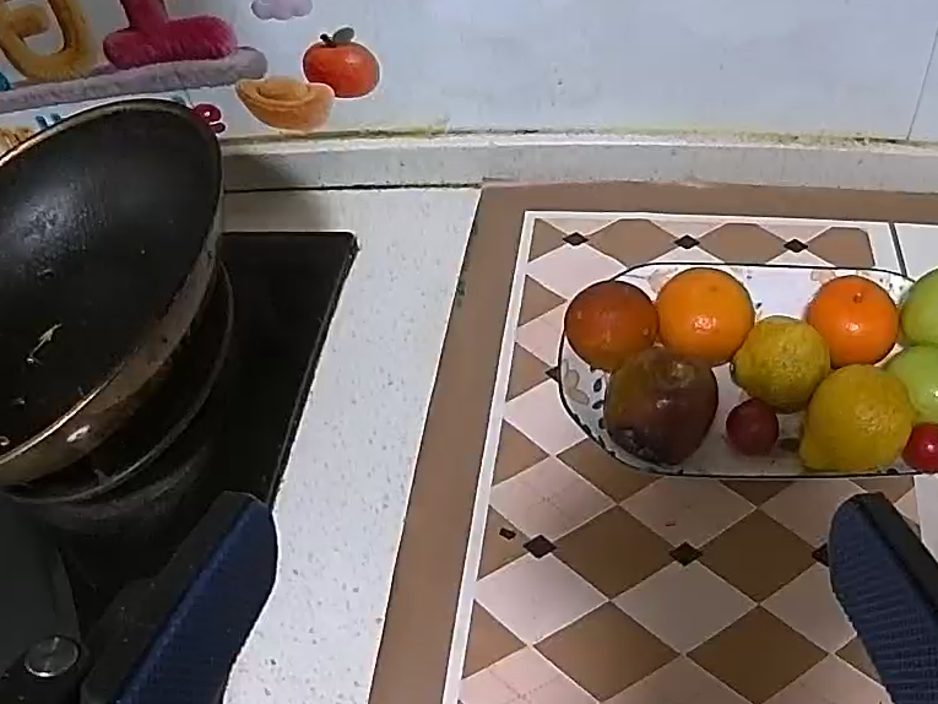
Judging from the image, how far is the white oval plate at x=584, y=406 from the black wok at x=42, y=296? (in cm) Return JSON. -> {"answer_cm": 41.8}
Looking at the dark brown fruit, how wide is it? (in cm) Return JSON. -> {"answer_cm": 6.2}
